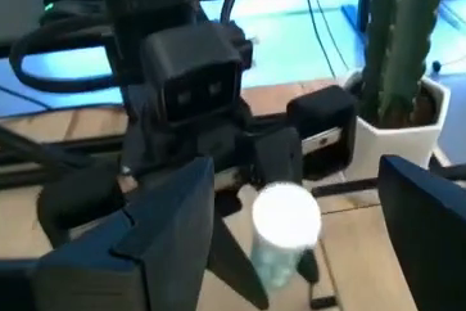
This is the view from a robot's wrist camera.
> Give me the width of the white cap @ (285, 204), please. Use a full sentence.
Measured across, the white cap @ (285, 204) comes to 2.6 centimeters.
